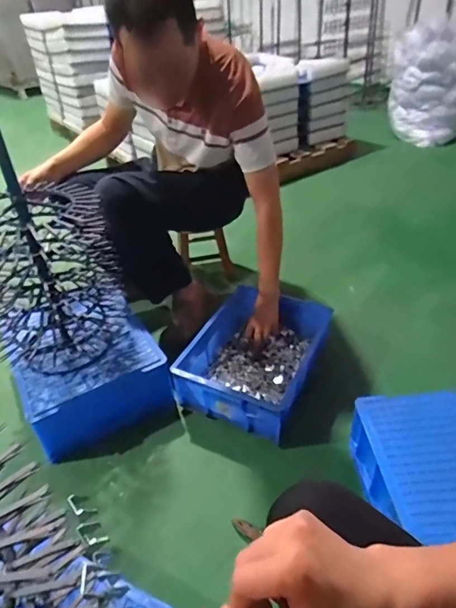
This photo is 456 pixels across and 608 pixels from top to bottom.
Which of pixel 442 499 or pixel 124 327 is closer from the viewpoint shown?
pixel 442 499

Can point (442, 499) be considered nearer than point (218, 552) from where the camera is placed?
Yes

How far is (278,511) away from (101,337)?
692 mm

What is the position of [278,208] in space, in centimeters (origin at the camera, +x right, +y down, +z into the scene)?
(13.0, -24.8, 110.5)

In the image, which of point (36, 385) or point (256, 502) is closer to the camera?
point (256, 502)

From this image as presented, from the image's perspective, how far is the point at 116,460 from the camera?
1028mm

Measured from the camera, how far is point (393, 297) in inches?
54.83

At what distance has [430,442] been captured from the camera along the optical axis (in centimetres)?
81.7

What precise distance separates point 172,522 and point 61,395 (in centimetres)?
37.2

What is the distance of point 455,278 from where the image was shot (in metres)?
1.377

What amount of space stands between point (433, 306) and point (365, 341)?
23.9 cm

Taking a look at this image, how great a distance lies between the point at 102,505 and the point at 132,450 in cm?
14.1

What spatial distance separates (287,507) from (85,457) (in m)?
0.678

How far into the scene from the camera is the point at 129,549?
0.861 meters

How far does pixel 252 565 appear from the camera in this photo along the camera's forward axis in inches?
12.28

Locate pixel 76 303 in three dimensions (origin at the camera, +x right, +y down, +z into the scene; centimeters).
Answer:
(-33.7, -0.1, 94.4)

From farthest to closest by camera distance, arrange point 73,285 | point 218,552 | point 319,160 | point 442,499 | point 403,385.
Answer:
point 319,160 → point 403,385 → point 73,285 → point 218,552 → point 442,499

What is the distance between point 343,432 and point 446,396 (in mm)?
299

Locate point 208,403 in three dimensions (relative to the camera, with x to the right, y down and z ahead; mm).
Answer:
(-48, 245, 1047)

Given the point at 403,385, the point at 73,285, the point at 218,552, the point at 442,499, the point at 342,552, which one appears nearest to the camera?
the point at 342,552

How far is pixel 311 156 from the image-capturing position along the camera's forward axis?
2.113 m

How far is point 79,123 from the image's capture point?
2457mm

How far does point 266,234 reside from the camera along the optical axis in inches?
44.78
